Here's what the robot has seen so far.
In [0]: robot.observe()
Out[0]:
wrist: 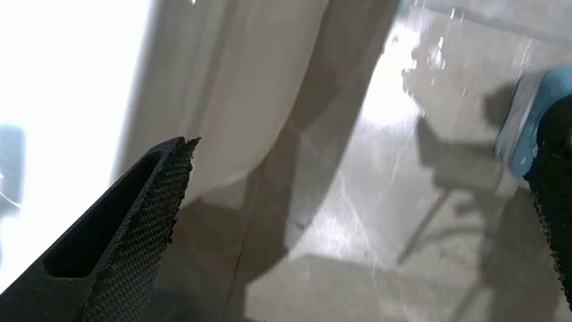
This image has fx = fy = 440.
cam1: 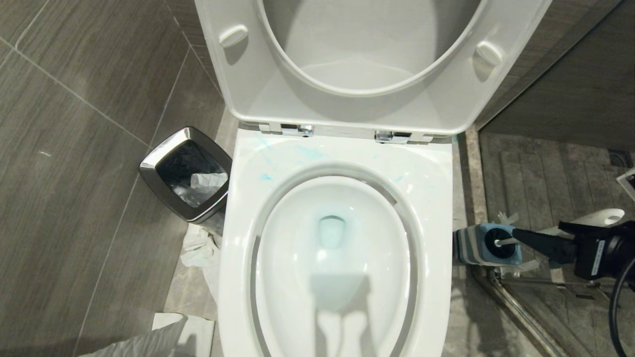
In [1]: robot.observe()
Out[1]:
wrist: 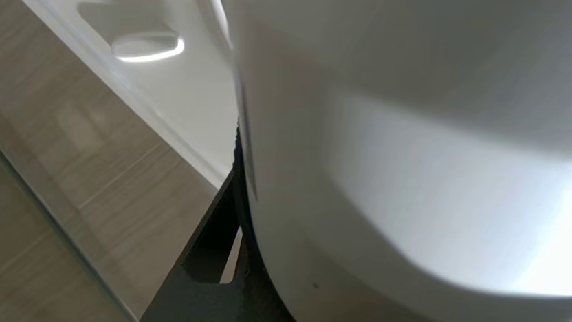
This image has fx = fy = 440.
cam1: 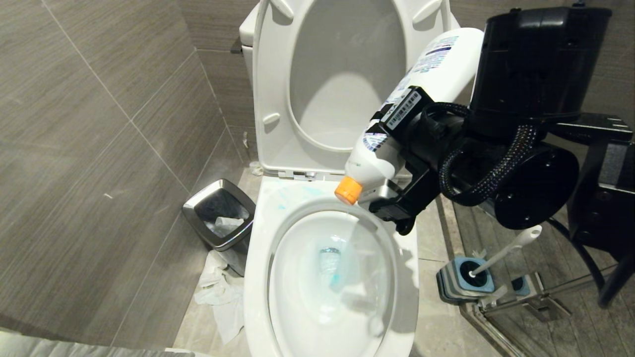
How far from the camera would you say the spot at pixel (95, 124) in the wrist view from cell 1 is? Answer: 294mm
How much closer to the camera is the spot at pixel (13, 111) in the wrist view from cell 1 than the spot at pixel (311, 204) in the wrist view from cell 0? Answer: 307mm
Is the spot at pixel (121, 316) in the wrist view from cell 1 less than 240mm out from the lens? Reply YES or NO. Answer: NO
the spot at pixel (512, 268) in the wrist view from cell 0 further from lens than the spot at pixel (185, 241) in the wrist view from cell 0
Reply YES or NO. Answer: NO
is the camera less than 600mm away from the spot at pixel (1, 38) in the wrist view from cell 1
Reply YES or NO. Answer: YES
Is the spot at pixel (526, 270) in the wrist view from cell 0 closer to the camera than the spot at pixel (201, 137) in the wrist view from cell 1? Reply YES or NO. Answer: NO
